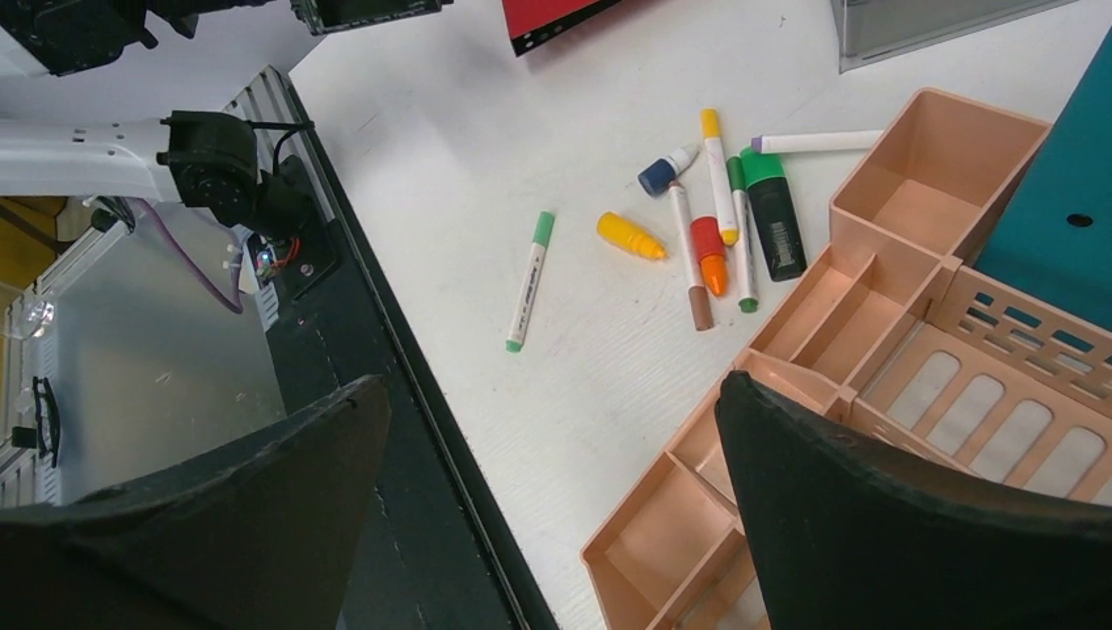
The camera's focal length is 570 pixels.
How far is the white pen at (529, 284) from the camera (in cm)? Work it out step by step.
Actual span ~ 12.3 cm
Edge pixels: (512, 352), (548, 212)
Apparent span = sqrt((548 - 512)**2 + (352 - 212)**2) = 145 px
Distance from the camera = focal length * actual span / apparent span = 570 * 12.3 / 145 = 48.4 cm
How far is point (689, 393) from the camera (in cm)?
38.4
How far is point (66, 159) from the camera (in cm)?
47.2
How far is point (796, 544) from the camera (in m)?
0.102
